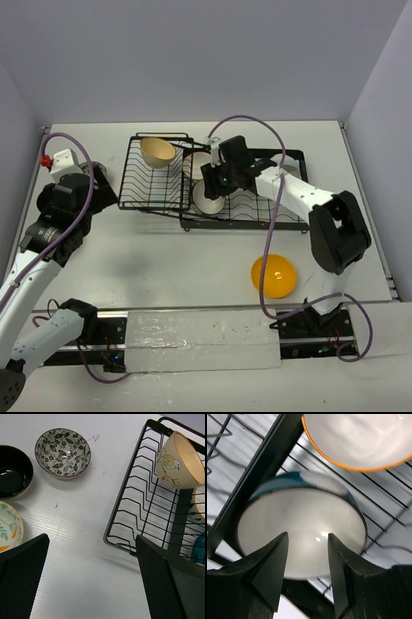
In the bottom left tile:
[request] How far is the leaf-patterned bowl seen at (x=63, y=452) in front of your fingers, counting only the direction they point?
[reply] About 29.4 centimeters
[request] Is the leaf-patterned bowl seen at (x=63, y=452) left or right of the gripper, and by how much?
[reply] Left 8.2 centimeters
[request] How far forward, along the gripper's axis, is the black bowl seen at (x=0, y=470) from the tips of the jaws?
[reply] About 21.7 centimeters
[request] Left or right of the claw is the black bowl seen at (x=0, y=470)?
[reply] Left
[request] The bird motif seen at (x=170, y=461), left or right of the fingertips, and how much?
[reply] Right 13.0 centimeters
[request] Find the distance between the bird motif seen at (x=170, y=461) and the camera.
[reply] About 29.2 centimeters
